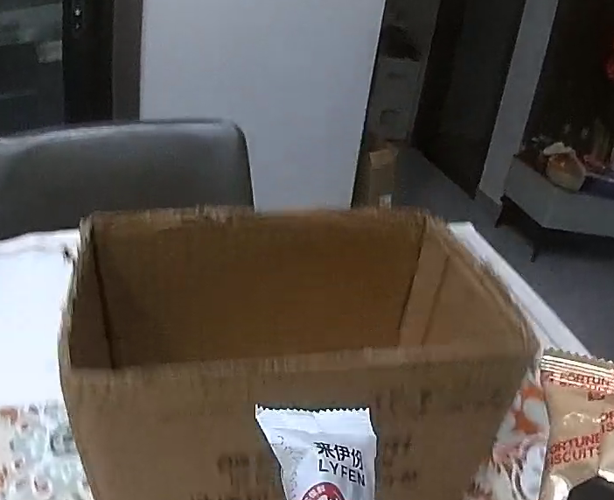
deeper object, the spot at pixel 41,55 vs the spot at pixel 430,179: The spot at pixel 430,179
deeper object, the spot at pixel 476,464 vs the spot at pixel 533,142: The spot at pixel 533,142
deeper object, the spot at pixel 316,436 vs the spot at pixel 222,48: The spot at pixel 222,48
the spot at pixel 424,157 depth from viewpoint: 11.4ft
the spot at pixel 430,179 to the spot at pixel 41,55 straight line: 7.6ft
